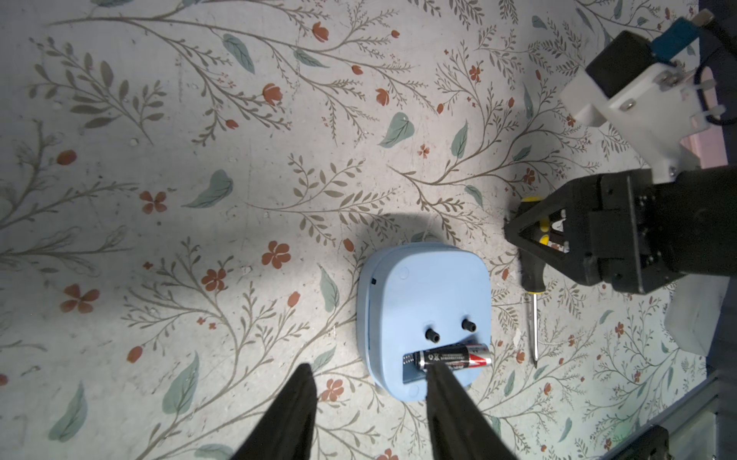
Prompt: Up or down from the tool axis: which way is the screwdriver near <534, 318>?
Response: Down.

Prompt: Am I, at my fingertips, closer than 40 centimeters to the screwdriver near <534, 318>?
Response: Yes.

